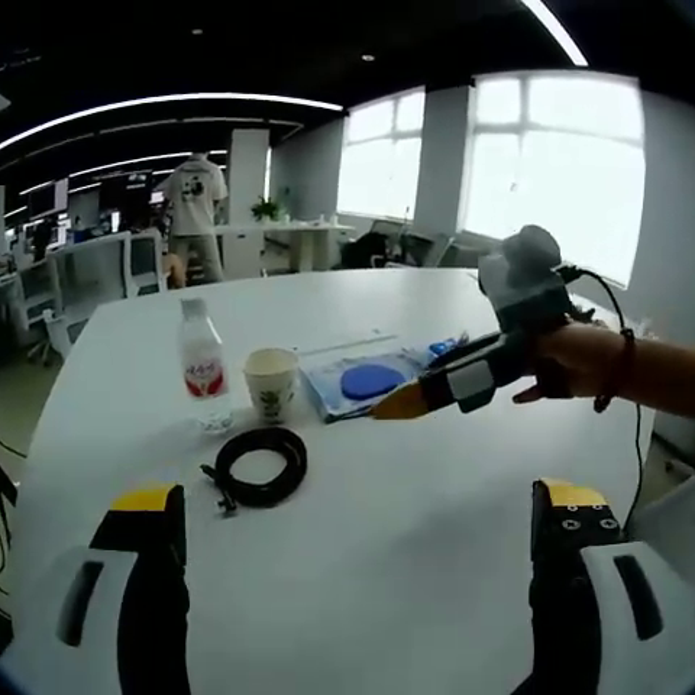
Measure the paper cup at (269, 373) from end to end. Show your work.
Physical size ≈ 9.7 cm
Edge pixels: (266, 421), (272, 348)
Size in the image = √((272 - 266)² + (421 - 348)²) = 73 px
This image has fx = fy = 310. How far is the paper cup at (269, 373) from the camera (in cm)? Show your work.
Depth = focal length · physical size / size in the image = 310 · 9.7 / 73 = 41.2 cm
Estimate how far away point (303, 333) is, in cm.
64.1
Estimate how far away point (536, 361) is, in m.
0.209
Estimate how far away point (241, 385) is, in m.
0.456
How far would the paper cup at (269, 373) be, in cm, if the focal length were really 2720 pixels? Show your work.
Depth = focal length · physical size / size in the image = 2720 · 9.7 / 73 = 361.4 cm
